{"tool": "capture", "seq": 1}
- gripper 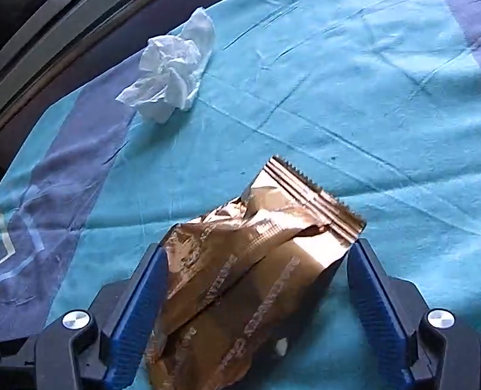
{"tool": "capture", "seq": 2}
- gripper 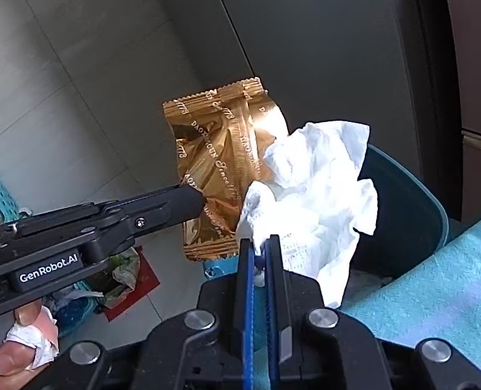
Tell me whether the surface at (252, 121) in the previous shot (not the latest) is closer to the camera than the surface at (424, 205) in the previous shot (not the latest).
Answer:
No
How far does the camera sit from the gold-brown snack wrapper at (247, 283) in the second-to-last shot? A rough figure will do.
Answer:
5in
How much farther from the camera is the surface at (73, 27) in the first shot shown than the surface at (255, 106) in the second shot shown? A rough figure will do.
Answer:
13in
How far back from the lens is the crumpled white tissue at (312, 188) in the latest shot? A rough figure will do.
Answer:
6in
